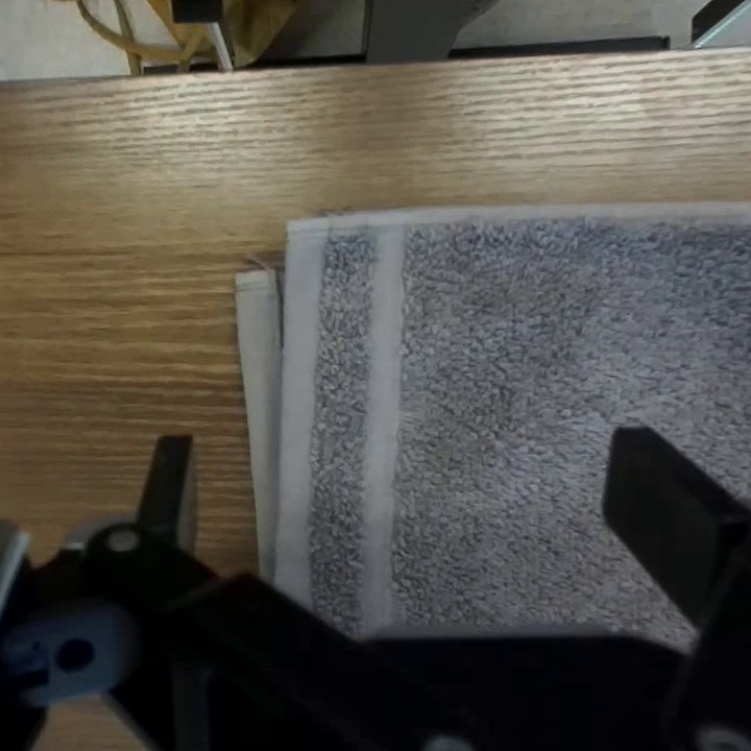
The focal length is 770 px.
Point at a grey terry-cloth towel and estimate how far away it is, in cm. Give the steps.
Pixel: (519, 326)
Endpoints: (565, 623), (579, 206)
Apparent span = √((579 − 565)² + (623 − 206)²) = 417 px
True span ≈ 13.8 cm
Distance from the camera = focal length × true span ÷ apparent span = 770 × 13.8 ÷ 417 = 25.5 cm
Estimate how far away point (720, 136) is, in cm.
25.9
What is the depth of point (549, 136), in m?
0.264
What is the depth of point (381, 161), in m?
0.271
